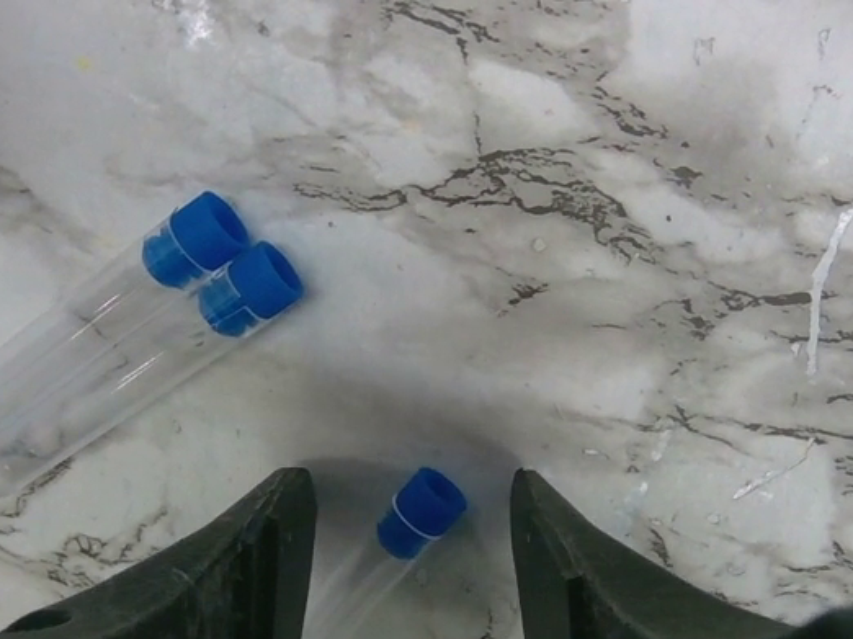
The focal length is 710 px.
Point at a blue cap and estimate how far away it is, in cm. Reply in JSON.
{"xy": [428, 507], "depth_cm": 14.6}
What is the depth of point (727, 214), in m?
0.13
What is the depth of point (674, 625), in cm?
7.0
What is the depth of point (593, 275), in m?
0.14
